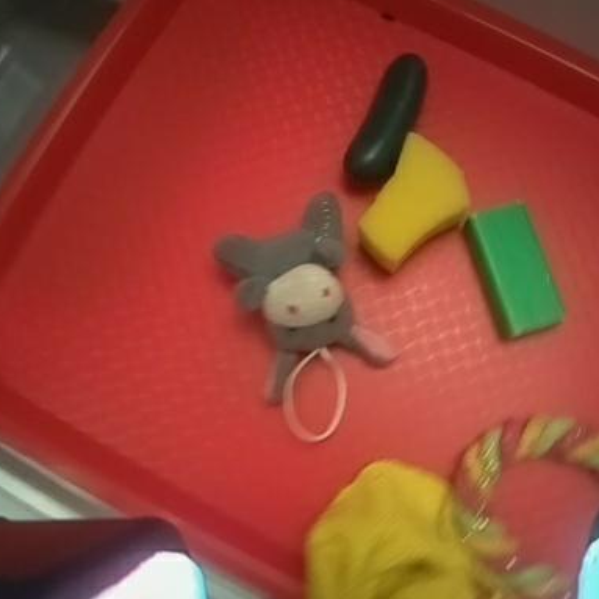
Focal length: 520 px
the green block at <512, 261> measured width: 3.1 centimetres
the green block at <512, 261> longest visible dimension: 6.0 centimetres
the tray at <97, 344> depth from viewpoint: 24.4 centimetres
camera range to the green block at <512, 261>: 24.0 centimetres
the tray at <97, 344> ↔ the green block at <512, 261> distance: 20.1 centimetres
